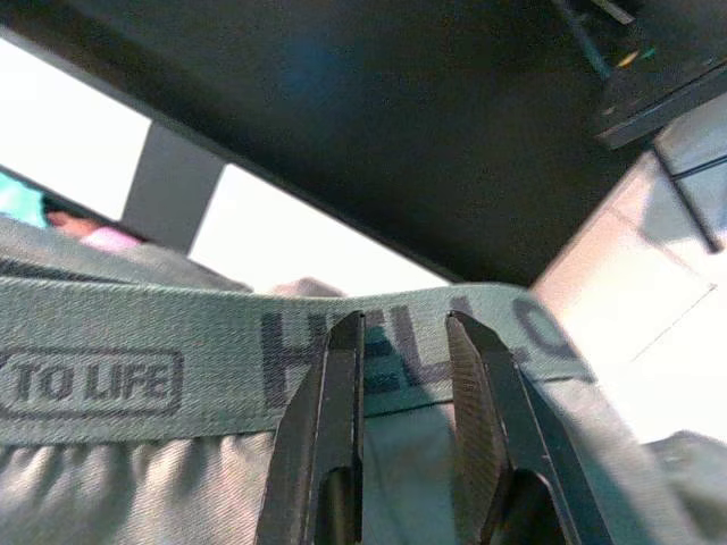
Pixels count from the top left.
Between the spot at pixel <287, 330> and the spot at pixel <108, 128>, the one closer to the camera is the spot at pixel <287, 330>.
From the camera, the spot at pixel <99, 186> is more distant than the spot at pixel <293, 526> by one hundred centimetres.
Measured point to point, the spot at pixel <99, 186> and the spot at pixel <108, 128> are fourteen centimetres apart.
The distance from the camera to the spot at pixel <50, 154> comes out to one hundred two centimetres.
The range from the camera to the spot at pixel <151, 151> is one hundred two centimetres.
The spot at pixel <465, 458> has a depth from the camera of eight centimetres.
